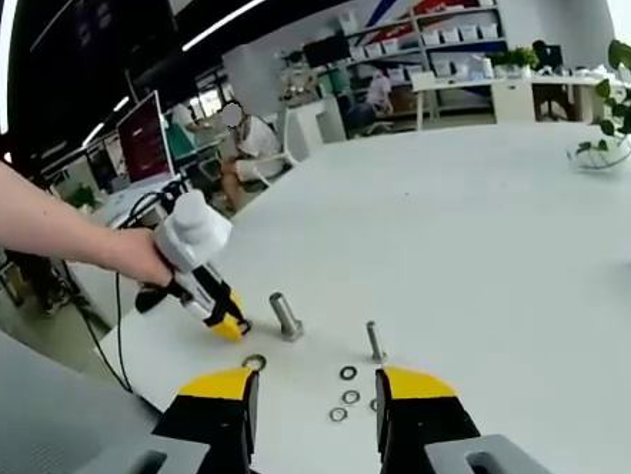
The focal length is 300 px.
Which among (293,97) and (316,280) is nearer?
(316,280)

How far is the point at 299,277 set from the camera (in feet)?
1.641

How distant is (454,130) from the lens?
1011mm

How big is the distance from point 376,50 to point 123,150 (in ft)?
18.363

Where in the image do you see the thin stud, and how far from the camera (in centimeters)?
(373, 341), 29.5 centimeters

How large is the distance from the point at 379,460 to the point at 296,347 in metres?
0.184

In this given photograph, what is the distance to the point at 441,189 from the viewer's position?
0.624 m

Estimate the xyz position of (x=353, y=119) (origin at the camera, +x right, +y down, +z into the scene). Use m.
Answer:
(0.597, -1.825, 4.413)

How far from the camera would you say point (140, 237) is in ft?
1.013

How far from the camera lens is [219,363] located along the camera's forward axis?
0.371 meters

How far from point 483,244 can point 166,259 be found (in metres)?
0.447

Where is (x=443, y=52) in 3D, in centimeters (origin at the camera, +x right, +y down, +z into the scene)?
(238.4, -339.0, 443.9)

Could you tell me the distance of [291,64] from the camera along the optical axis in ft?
16.780

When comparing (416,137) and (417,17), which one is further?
(417,17)

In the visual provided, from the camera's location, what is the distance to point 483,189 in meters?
0.567

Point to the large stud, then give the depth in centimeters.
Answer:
(286, 314), 36.4 centimeters

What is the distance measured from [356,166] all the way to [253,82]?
600.6 cm

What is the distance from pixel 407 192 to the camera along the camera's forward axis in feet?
2.167

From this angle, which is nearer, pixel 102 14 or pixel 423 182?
pixel 423 182
